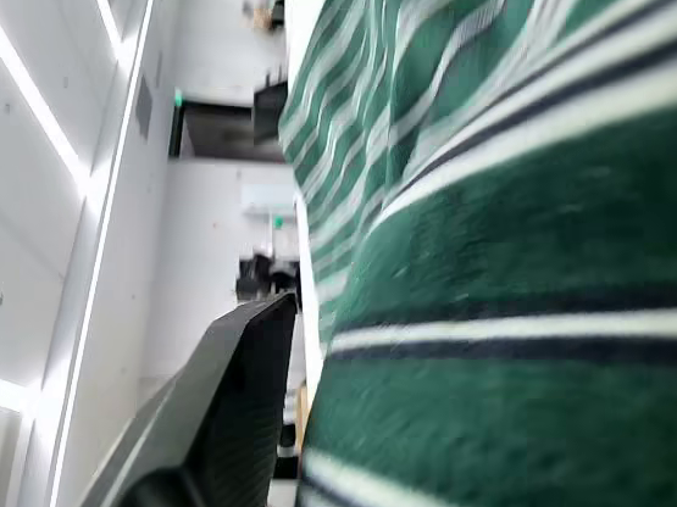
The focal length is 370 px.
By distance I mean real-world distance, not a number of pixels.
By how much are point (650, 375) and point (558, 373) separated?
0.045ft

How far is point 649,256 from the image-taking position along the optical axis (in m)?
0.066

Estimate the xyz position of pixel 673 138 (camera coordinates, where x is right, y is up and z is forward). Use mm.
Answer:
(62, 21, 69)

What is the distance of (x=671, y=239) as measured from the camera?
0.065 meters

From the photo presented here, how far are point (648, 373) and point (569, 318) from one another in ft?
0.048

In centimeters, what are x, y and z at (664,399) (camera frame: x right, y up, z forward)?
(5.4, -2.4, 5.8)

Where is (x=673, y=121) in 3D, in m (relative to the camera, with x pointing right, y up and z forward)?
(0.063, 0.025, 0.070)

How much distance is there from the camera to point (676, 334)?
0.061 meters

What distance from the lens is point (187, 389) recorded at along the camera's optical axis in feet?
0.197

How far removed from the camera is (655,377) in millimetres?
59

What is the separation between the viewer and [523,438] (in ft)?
0.212

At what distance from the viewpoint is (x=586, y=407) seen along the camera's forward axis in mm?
62

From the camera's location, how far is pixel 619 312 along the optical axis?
65 mm

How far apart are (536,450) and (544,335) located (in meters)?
0.021

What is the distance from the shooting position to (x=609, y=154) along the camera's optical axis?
0.243 ft

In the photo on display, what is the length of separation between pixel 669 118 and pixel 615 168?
13 millimetres

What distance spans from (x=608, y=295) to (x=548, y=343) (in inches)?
0.54
